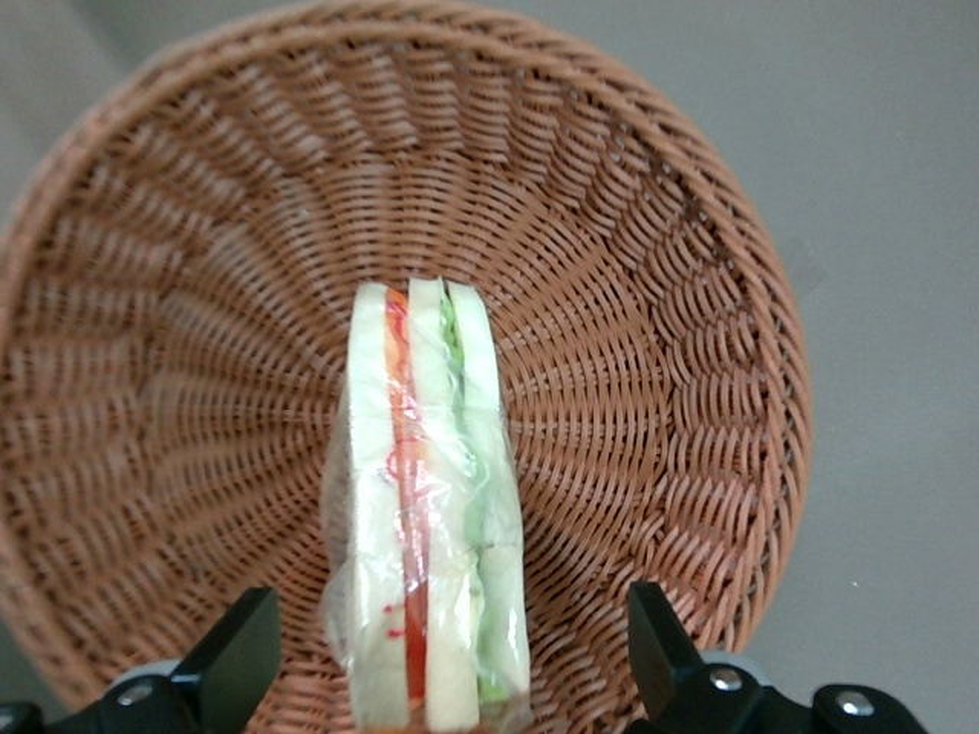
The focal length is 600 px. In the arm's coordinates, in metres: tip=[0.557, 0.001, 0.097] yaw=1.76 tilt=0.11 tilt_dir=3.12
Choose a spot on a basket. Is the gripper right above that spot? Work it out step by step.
Basket: pixel (658, 306)
Going straight down, the gripper lands at: (450, 565)
Gap right in the image ~ 0.082 m
Gap up in the image ~ 0.076 m
Image right, in the arm's axes = (cos(yaw), sin(yaw)) = (cos(1.76), sin(1.76)) = (-0.188, 0.982)
Image up, in the arm's axes = (-sin(yaw), cos(yaw)) = (-0.982, -0.188)
Move = gap right * image right + gap up * image up = 0.082 * (-0.188, 0.982) + 0.076 * (-0.982, -0.188) = (-0.090, 0.066) m
Target = tip + move = (0.557, 0.001) + (-0.090, 0.066) = (0.467, 0.067) m
Distance to move = sqrt((-0.090)**2 + 0.066**2) = 0.112 m
Lined up (within 0.02 m)? 0.112 >= 0.02, so no
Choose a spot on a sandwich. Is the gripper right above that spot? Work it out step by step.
Sandwich: pixel (430, 522)
Going straight down, the gripper lands at: (450, 565)
Gap right in the image ~ -0.005 m
Gap up in the image ~ 0.012 m
Image right, in the arm's axes = (cos(yaw), sin(yaw)) = (cos(1.76), sin(1.76)) = (-0.188, 0.982)
Image up, in the arm's axes = (-sin(yaw), cos(yaw)) = (-0.982, -0.188)
Move = gap right * image right + gap up * image up = -0.005 * (-0.188, 0.982) + 0.012 * (-0.982, -0.188) = (-0.011, -0.007) m
Target = tip + move = (0.557, 0.001) + (-0.011, -0.007) = (0.546, -0.006) m
Distance to move = sqrt((-0.011)**2 + (-0.007)**2) = 0.013 m
Lined up (within 0.02 m)? 0.013 < 0.02, so yes
